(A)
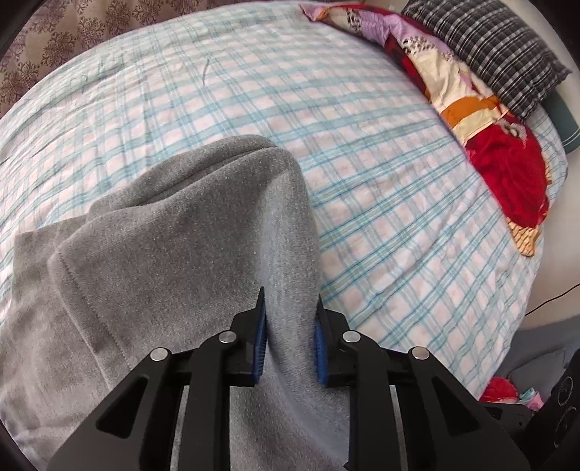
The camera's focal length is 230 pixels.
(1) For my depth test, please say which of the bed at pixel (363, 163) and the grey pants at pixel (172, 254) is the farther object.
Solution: bed
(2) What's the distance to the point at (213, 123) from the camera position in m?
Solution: 0.194
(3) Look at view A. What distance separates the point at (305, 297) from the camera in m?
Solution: 0.098
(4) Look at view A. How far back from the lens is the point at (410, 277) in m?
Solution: 0.183
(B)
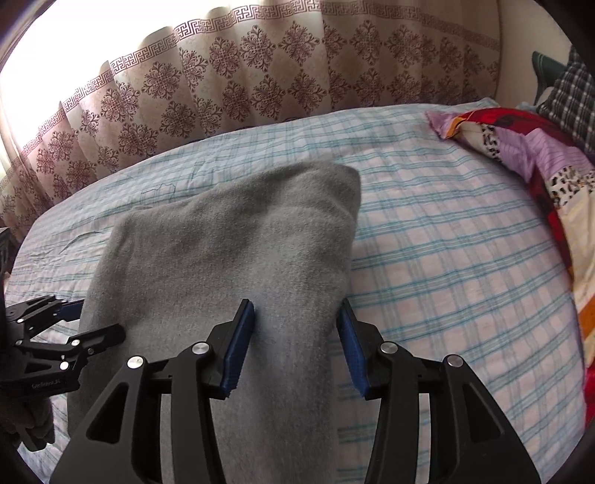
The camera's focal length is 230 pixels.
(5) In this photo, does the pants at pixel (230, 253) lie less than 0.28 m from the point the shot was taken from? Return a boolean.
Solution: True
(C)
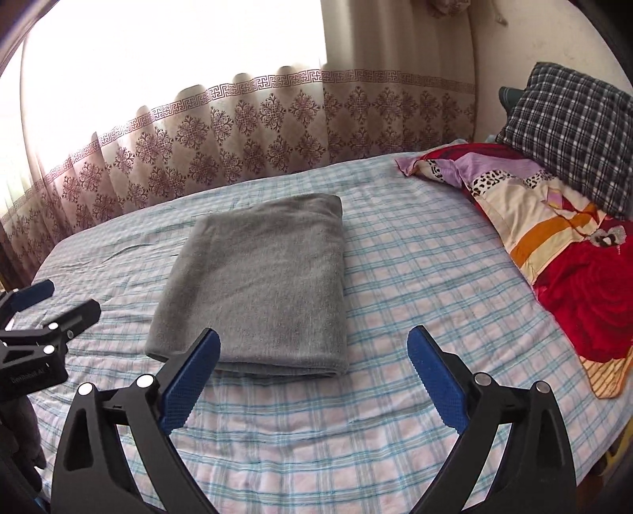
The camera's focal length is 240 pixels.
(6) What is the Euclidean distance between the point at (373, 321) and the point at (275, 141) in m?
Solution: 0.738
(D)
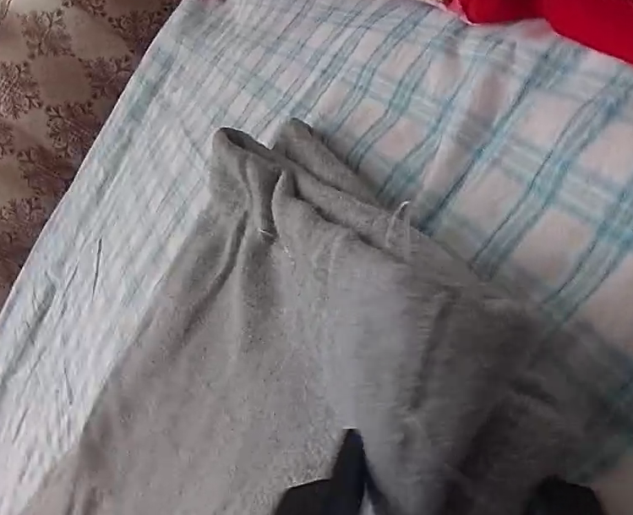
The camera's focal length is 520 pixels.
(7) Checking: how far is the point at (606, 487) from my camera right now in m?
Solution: 0.085
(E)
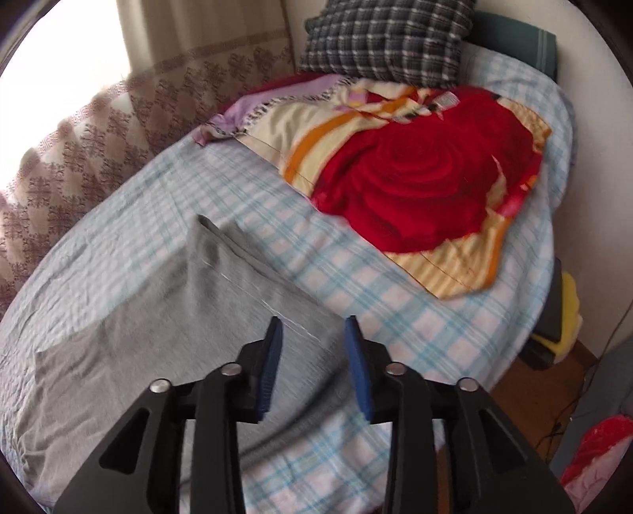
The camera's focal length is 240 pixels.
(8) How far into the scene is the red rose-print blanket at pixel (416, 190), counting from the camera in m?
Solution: 0.191
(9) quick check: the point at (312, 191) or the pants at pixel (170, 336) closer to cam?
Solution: pants at pixel (170, 336)
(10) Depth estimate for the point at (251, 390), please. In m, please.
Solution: 0.069
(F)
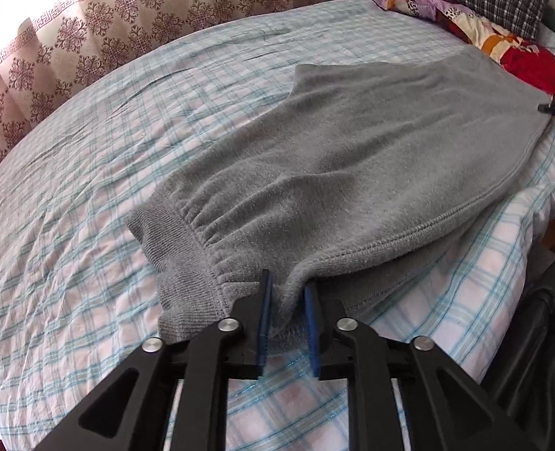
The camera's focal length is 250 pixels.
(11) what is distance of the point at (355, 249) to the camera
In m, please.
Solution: 0.116
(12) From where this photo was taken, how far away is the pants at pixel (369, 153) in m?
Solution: 0.214
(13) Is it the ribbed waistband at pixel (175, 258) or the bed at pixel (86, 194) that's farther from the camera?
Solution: bed
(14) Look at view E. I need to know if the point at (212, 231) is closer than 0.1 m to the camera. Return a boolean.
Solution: False
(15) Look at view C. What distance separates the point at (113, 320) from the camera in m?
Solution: 0.313
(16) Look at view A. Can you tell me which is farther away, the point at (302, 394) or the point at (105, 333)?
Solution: point at (105, 333)
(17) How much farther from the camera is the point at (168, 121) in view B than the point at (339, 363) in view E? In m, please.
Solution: 0.435
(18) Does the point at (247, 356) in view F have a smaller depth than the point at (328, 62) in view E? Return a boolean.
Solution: True
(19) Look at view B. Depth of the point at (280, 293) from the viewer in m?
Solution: 0.120
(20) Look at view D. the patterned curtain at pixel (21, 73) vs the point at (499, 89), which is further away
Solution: patterned curtain at pixel (21, 73)
